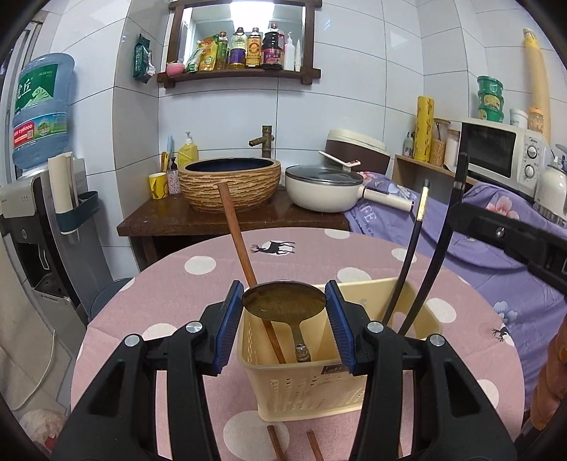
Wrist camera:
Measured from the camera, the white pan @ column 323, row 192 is 66.7 centimeters away.
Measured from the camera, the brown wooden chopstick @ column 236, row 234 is 14.9 centimeters away.
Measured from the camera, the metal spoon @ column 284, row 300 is 11.4 centimeters away.
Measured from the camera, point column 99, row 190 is 57.6 centimeters away.
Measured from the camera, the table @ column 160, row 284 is 36.9 centimeters away.
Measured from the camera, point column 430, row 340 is 6.2 centimeters away.
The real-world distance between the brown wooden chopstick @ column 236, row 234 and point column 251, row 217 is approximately 53.4 centimeters.
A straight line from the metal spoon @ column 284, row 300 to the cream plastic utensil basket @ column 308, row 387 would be 7.3 centimeters long.
